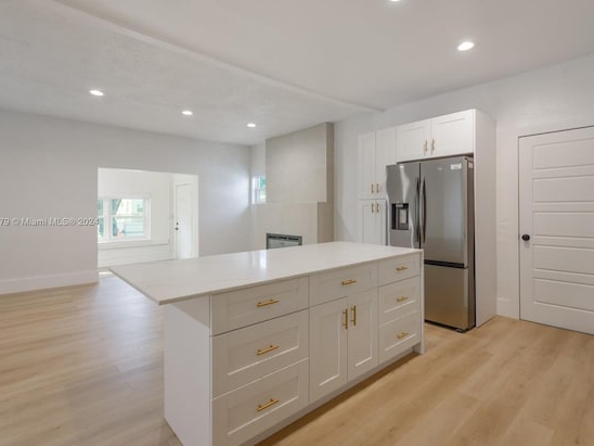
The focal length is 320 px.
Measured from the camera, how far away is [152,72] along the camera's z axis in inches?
133

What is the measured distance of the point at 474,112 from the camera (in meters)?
3.16

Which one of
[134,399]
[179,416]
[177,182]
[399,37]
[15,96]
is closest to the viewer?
[179,416]

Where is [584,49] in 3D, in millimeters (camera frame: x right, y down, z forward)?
(2654, -1599, 2835)

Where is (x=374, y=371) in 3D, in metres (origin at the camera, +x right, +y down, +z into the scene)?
(0.58, 1.10, 2.33)

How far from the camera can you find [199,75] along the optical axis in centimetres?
346

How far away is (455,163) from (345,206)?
231 centimetres

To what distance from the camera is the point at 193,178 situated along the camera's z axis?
7.13m

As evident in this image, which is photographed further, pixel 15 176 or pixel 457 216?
pixel 15 176

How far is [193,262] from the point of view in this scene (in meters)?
2.13

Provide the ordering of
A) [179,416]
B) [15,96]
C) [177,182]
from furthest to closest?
[177,182]
[15,96]
[179,416]

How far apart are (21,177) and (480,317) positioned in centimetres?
650

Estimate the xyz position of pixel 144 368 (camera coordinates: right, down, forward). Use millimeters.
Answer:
(-1178, 1126, 2502)

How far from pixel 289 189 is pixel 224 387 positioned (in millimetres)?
4825

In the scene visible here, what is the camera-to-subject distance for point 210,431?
142cm

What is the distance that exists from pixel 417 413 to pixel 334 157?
4237 mm

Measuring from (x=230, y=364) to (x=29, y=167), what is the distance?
17.5ft

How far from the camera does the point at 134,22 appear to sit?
8.36 feet

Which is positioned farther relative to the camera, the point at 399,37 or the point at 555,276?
the point at 555,276

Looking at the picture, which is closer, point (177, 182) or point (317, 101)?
point (317, 101)

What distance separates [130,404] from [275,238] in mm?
4336

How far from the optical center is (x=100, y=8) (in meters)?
2.38

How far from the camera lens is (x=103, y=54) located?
302 centimetres
